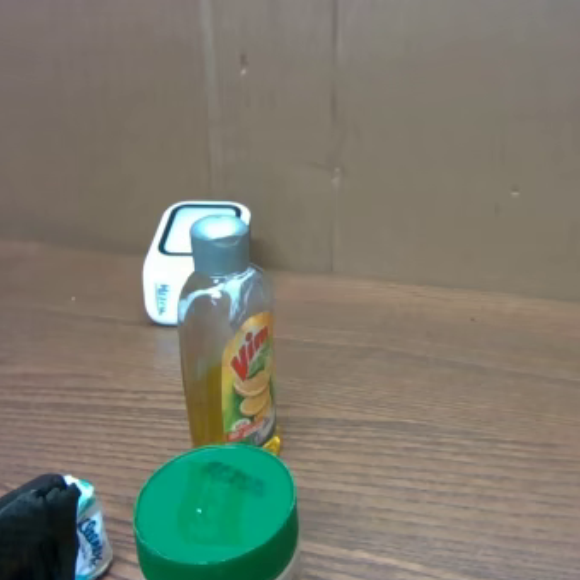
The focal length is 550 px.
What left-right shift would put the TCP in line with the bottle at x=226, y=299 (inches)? Best guess: 3in left.
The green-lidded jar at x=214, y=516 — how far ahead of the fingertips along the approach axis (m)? Around 0.09m to go.
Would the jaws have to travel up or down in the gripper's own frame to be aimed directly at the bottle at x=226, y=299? You'd move down.
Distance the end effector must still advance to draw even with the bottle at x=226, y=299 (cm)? 20cm ahead.
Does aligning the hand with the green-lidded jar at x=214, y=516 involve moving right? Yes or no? no
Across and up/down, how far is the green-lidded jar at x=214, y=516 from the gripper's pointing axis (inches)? You'd move 2in left and 4in down.
